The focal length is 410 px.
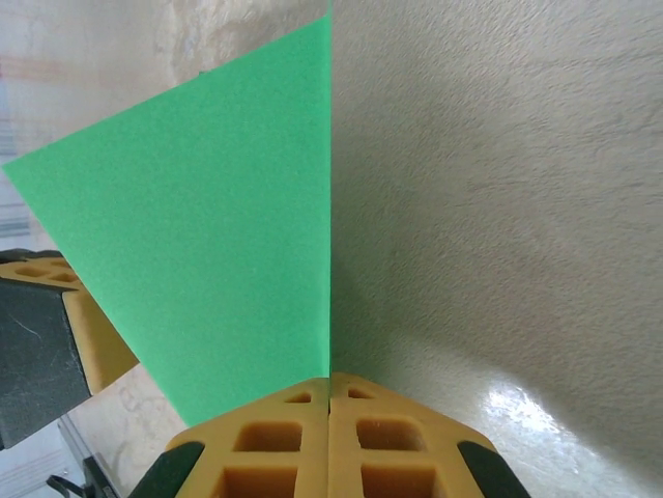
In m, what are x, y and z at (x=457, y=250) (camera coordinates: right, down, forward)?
(0.031, 0.001, 0.100)

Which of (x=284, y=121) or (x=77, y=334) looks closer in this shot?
(x=284, y=121)

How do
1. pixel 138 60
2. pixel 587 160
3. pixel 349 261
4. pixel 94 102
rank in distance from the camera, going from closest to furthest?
1. pixel 587 160
2. pixel 349 261
3. pixel 138 60
4. pixel 94 102

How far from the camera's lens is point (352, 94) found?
0.115m

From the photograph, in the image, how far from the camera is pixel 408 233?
0.109m

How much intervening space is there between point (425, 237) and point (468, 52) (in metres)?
0.044

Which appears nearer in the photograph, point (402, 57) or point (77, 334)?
point (402, 57)

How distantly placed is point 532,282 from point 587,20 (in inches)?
2.01

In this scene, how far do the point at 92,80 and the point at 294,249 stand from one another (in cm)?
26.1

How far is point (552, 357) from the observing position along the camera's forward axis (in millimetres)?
87

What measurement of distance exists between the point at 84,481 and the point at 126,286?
1.866 ft

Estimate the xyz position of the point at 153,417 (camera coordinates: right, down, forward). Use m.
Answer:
(-0.126, 0.123, 0.291)

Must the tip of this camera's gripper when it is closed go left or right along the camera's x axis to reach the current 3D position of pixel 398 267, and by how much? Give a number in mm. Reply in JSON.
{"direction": "right", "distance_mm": 19}

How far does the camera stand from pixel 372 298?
0.400 feet

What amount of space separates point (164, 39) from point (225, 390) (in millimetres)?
166

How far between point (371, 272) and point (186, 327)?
5.3 cm

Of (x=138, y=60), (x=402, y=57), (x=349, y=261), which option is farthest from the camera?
(x=138, y=60)

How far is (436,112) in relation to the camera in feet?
0.321

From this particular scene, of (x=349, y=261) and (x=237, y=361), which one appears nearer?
(x=237, y=361)

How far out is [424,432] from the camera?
67 mm

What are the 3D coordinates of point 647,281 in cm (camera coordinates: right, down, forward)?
(5.8, 0.6, 7.3)

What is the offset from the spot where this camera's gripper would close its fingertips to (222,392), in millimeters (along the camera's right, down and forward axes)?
(-29, 5, 14)

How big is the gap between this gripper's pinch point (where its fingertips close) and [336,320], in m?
0.043

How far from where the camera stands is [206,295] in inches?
3.86

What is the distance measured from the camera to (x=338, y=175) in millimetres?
124

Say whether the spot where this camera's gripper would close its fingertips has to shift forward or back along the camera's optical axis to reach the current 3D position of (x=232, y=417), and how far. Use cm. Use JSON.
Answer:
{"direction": "back", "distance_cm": 2.3}

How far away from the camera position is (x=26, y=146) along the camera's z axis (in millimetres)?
486
